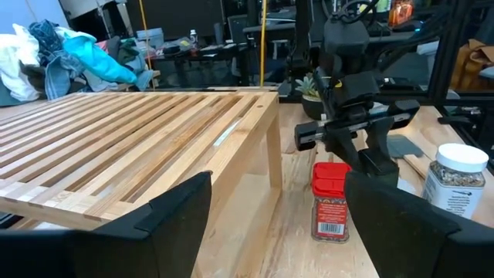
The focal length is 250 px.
Does the white lid seen at [461, 157] lie left or right of the jaws? Answer: Right
What two moves in the plane at right angles to the fingers would put the TCP in line with the red boxy container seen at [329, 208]? Give it in centimeters. No need to be exact. Write numbers in words. Answer: Eight centimetres right, twelve centimetres down
How far ahead of your fingertips is the white lid seen at [461, 157], counting only the way the gripper faces? Give it in centimeters. No need to be exact. Write numbers in words. Answer: Fifteen centimetres
Quick check: fingertips to the red boxy container, along the approach axis, how far? Give it in centimeters. No need to be exact. Write numbers in words. Answer: Fifteen centimetres
